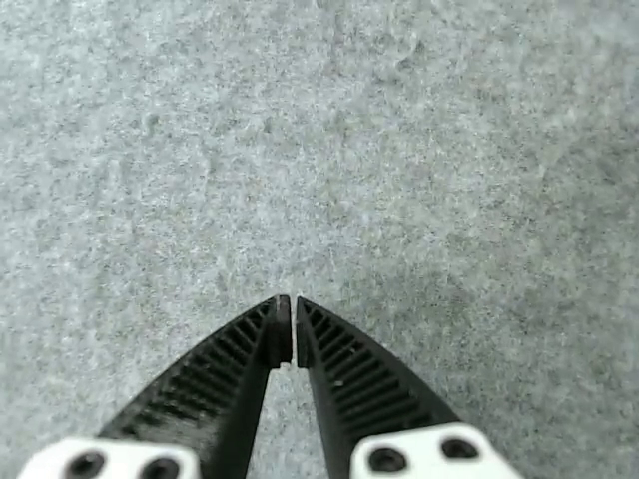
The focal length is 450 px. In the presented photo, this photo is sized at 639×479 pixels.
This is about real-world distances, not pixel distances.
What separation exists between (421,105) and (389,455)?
5.20 inches

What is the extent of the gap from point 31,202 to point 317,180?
127 mm

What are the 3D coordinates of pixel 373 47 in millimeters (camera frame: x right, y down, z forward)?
(26, -75, 182)

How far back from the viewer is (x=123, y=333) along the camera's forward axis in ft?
0.565

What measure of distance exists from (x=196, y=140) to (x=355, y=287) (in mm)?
91

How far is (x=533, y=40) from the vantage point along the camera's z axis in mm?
168

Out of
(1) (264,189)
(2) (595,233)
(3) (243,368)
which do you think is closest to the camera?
(3) (243,368)

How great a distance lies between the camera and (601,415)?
0.131 metres

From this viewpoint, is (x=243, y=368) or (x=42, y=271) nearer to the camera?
(x=243, y=368)

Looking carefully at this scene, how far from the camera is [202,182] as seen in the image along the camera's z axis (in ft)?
0.600

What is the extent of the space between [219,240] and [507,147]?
11.0cm

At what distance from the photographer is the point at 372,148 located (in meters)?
0.170

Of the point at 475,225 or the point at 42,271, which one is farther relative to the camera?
the point at 42,271

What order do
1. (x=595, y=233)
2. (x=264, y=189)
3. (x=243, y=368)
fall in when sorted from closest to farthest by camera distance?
(x=243, y=368) < (x=595, y=233) < (x=264, y=189)

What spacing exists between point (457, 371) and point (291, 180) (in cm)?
8.9

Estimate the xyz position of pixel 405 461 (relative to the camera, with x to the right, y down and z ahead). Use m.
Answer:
(0.015, 0.035, 0.071)

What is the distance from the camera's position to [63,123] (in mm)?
208

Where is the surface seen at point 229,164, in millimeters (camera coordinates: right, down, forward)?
(-32, -28, 182)

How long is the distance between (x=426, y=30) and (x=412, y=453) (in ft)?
0.525

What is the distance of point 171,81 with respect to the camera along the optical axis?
20.1 cm

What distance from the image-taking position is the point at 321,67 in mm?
185

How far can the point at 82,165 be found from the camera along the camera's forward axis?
0.199 metres
